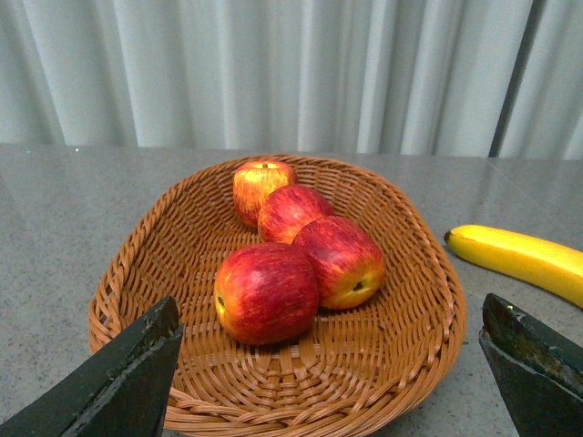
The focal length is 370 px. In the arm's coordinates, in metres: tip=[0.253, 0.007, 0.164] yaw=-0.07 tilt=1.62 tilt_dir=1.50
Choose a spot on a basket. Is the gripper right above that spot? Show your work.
Basket: at (428, 365)
Spot straight below the gripper: below the picture
Offset right in the picture ≈ 0.062 m
Offset up in the picture ≈ 0.046 m
Picture right, in the arm's axes = (cos(yaw), sin(yaw)) = (cos(-0.07), sin(-0.07)) = (0.998, -0.070)
Picture up, in the arm's axes = (-sin(yaw), cos(yaw)) = (0.070, 0.998)
Move = offset right × picture right + offset up × picture up = 0.062 × (0.998, -0.070) + 0.046 × (0.070, 0.998) = (0.065, 0.042) m
New position = tip + move = (0.253, 0.007) + (0.065, 0.042) = (0.318, 0.049) m
Length of the move = √(0.065² + 0.042²) = 0.077 m
Lined up (within 0.02 m)? 0.077 ≥ 0.02, so no
